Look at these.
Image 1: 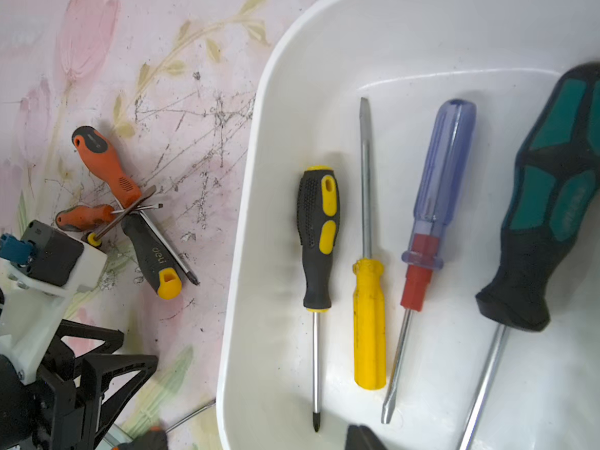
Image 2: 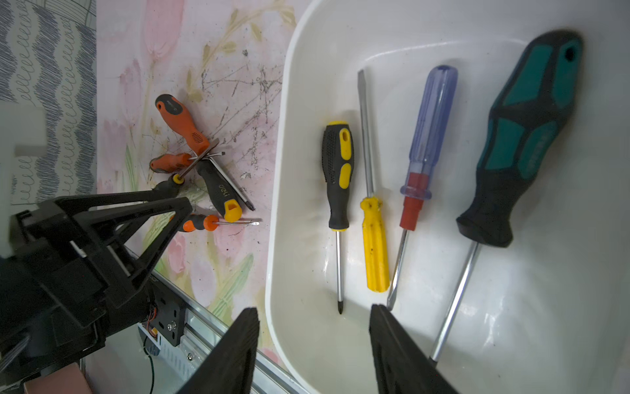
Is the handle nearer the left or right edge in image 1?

Right.

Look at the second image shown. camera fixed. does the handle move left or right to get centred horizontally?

Left.

